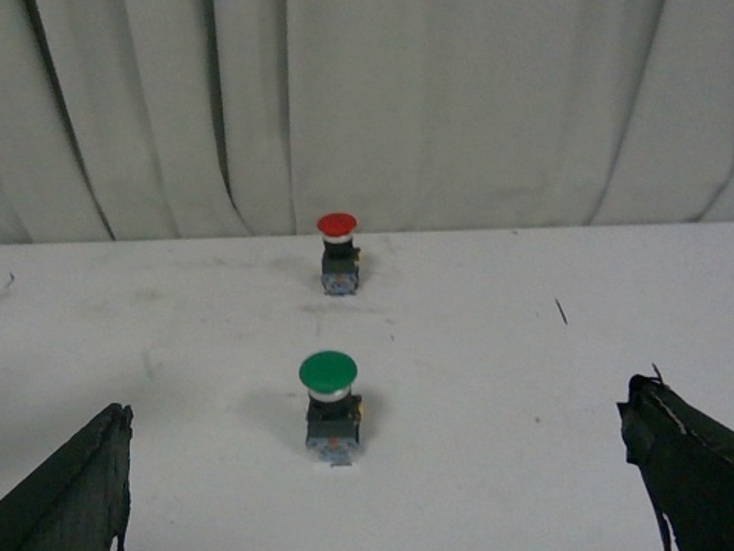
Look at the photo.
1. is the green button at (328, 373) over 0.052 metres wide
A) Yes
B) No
B)
